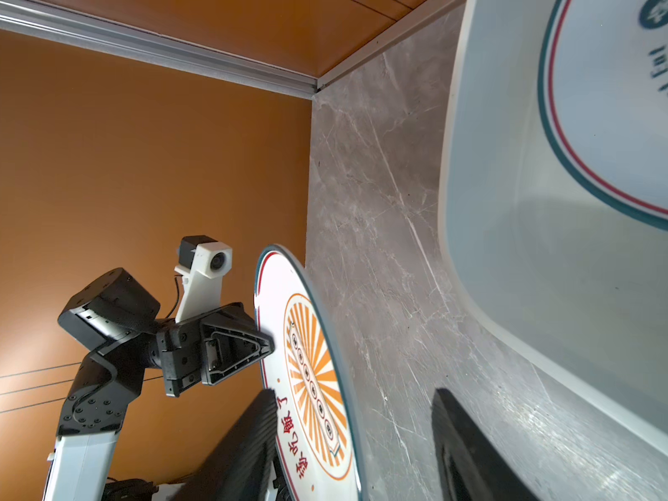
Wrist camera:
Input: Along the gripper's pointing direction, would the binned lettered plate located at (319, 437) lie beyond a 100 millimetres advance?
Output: no
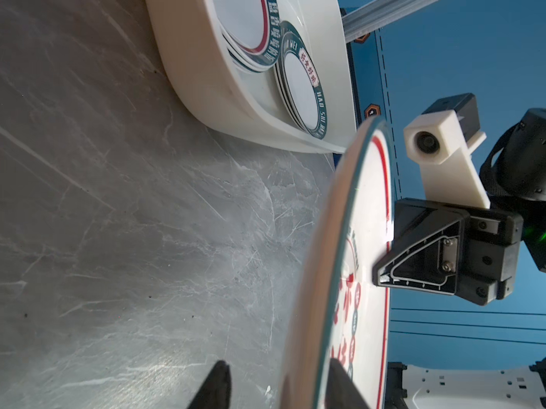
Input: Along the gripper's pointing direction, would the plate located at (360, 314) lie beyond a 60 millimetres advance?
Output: yes
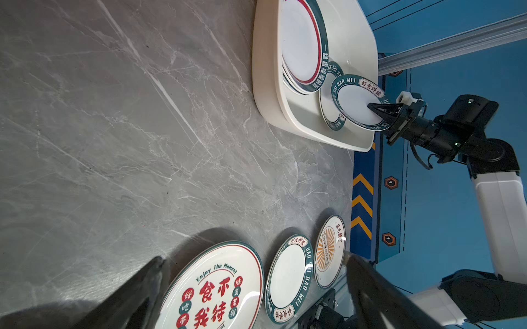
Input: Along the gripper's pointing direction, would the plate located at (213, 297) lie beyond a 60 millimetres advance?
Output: yes
